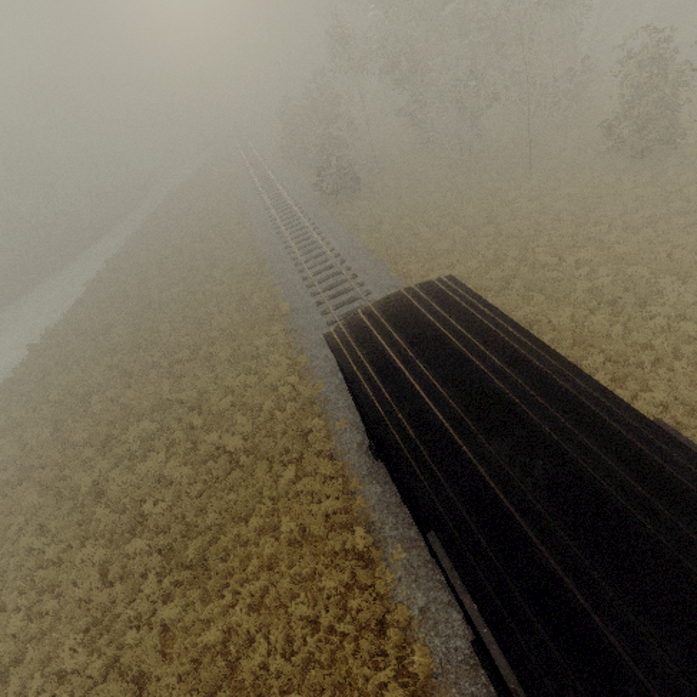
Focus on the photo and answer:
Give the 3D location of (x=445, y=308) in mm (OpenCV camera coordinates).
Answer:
(2076, -913, 10077)

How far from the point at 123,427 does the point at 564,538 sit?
18.4 metres

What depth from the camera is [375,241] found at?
25941 mm

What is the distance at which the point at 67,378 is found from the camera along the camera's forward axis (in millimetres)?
23918

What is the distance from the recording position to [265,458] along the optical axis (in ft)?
51.8

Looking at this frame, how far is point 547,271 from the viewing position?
19.2 metres

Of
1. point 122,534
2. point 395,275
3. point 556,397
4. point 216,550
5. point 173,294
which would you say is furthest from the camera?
point 173,294

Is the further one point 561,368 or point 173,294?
point 173,294

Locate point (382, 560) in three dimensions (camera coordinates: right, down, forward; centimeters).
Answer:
(80, 518, 1196)

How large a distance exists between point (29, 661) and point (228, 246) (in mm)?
25448

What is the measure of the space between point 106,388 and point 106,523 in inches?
356

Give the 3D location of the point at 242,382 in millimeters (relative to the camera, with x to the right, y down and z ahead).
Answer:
(-4555, 1393, 19401)

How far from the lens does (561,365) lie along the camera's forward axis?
8.08 m

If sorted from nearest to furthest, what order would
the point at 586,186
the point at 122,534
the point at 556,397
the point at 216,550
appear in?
1. the point at 556,397
2. the point at 216,550
3. the point at 122,534
4. the point at 586,186

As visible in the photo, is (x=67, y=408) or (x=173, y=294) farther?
(x=173, y=294)

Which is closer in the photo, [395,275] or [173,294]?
[395,275]

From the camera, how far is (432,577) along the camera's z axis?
36.6ft

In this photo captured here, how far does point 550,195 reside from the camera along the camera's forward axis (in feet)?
77.7

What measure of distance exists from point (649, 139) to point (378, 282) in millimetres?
14433

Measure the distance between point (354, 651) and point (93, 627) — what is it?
7786mm
